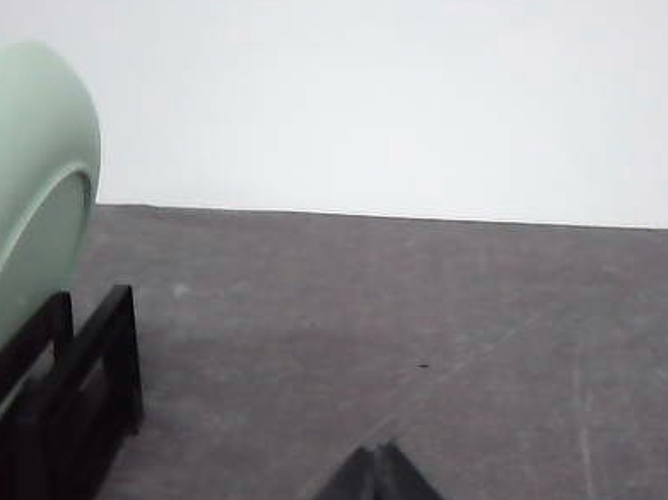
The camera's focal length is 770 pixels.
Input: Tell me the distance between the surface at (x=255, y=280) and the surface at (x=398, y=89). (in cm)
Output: Approximately 22.8 centimeters.
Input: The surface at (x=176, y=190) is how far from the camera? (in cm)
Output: Approximately 72.1 centimeters.
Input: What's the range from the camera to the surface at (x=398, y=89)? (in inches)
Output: Approximately 26.9 inches.
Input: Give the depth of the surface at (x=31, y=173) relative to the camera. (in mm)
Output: Approximately 273 millimeters.
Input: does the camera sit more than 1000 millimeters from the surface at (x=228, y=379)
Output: No.
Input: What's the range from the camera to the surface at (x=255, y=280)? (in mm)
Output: Approximately 573 millimeters.
